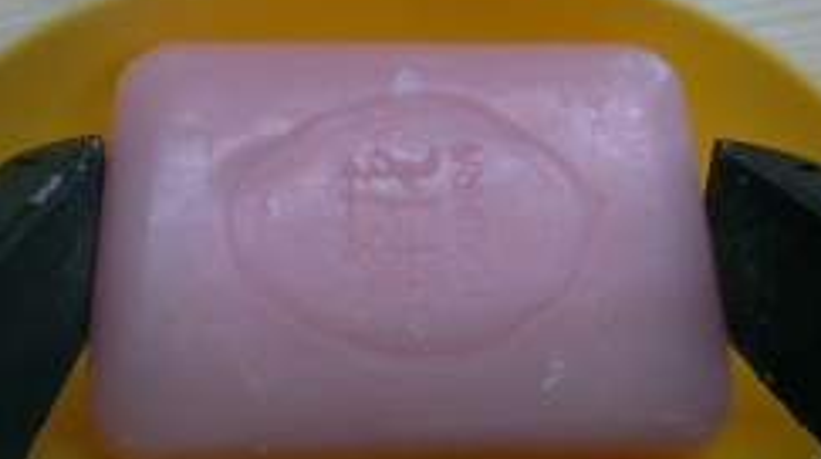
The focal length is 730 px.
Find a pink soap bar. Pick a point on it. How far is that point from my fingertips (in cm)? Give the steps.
Where the fingertips would meet: at (401, 177), depth ≈ 11.2 cm
Pink soap bar: at (407, 261), depth ≈ 7.4 cm
Ahead = object depth − fingertip depth = 7.4 − 11.2 = -3.8 cm
Right of the fingertips ≈ -0.3 cm
Down from the fingertips ≈ 0.6 cm
Total distance = √(ahead² + right² + down²) = √((-3.8)² + (-0.3)² + 0.6²) = 3.9 cm
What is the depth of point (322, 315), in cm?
7.3
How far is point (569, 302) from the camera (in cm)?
7.4
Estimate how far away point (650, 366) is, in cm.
7.3
